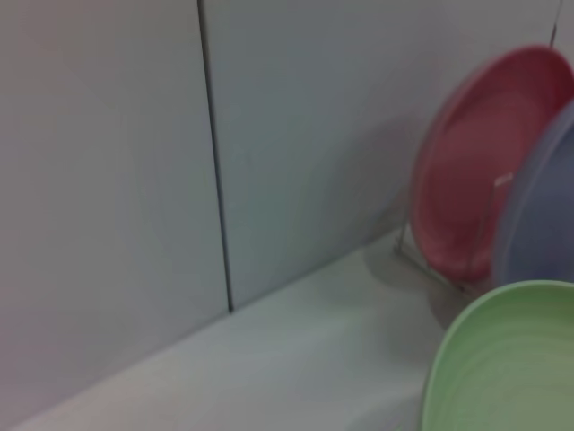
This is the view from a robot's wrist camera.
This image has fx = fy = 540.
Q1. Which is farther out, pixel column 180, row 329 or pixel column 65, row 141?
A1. Pixel column 180, row 329

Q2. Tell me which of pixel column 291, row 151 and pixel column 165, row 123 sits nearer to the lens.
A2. Pixel column 165, row 123

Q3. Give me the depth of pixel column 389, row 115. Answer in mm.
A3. ~493 millimeters

